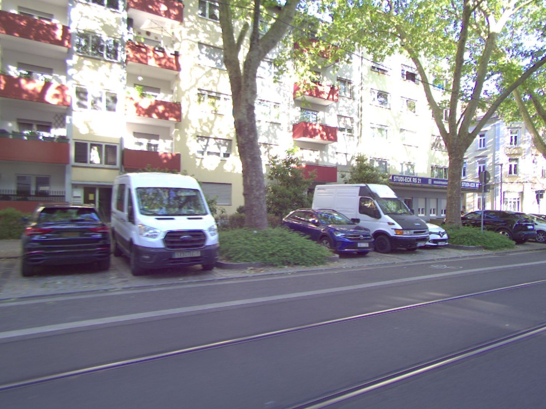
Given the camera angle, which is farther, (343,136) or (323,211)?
(343,136)

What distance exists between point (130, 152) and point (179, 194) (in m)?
10.3

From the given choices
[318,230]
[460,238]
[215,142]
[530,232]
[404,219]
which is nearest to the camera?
[318,230]

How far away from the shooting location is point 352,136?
2831 centimetres

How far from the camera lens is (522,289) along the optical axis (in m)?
6.80

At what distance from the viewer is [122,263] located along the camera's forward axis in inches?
347

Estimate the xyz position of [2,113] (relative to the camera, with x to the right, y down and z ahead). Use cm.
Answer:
(-1347, -434, 1700)

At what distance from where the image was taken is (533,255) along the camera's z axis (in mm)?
12579

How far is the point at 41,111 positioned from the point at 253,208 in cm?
1427

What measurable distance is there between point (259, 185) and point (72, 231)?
537cm

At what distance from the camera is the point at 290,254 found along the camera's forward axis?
9.71 m

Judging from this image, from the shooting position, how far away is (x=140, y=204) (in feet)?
30.5

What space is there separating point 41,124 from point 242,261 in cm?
1575

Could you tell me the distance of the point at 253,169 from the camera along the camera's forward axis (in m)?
10.9

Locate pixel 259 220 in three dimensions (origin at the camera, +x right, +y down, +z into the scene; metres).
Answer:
(-0.41, 0.48, 10.92)

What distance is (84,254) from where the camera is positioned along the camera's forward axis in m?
7.57

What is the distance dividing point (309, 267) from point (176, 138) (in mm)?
14047

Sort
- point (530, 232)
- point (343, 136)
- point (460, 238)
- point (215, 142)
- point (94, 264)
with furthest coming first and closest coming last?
point (343, 136)
point (215, 142)
point (530, 232)
point (460, 238)
point (94, 264)

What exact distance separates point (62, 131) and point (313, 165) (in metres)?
15.5

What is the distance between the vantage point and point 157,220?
7.59 m

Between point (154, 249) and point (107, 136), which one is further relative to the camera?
point (107, 136)

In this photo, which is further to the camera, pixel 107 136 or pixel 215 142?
pixel 215 142

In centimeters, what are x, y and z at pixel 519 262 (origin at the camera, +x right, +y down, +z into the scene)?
(726, 165, 1058)
